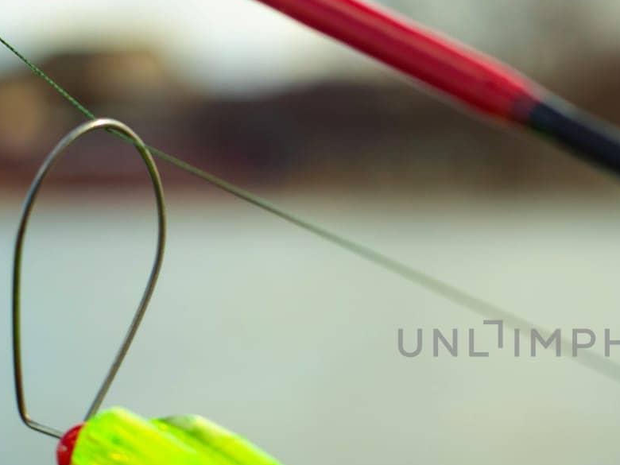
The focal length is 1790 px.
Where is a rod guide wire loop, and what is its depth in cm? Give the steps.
Pixel: (20, 251)
Edges: (50, 434), (114, 121)
Apparent size = sqrt((114 - 50)^2 + (434 - 121)^2) = 319 px
Actual size ≈ 2.5 cm
Depth = focal length * actual size / apparent size = 1790 * 2.5 / 319 = 14.0 cm
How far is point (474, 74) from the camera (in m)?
0.12
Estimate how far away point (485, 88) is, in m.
0.12
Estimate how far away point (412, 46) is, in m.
0.12
